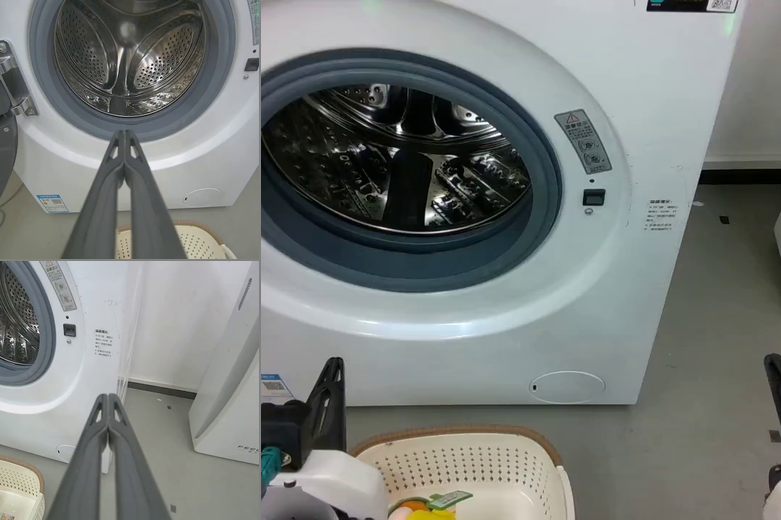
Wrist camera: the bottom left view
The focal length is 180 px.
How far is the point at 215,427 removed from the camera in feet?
1.990

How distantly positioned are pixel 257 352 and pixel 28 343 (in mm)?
753

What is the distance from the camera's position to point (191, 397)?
969mm

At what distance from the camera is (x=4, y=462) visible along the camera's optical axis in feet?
1.411

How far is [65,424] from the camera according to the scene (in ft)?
1.458

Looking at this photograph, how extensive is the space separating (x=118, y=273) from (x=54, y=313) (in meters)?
0.134

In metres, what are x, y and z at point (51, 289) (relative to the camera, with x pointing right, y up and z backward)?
(-0.127, 0.167, -0.272)

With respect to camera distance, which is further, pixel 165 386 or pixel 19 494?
pixel 165 386

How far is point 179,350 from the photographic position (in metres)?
0.829

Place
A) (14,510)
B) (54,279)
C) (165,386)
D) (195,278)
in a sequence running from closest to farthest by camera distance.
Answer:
(54,279)
(14,510)
(195,278)
(165,386)

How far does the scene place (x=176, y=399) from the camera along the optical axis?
966 mm

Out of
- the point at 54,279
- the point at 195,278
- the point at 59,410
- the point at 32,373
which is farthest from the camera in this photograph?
the point at 195,278

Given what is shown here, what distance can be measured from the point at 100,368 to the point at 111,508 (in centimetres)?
43.2

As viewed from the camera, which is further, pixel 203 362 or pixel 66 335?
pixel 203 362

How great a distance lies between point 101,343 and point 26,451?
0.515 meters

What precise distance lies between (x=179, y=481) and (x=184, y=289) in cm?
69.7

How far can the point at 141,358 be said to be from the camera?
2.863 feet

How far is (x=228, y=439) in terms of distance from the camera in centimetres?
63.2

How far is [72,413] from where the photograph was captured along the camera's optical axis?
413 mm

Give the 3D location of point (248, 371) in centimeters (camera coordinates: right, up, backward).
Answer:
(29.5, 4.8, -47.7)

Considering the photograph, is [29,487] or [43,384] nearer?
[43,384]

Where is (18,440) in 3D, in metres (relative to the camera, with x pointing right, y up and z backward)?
(-0.369, -0.168, -0.542)

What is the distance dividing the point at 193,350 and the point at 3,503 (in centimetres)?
90.1
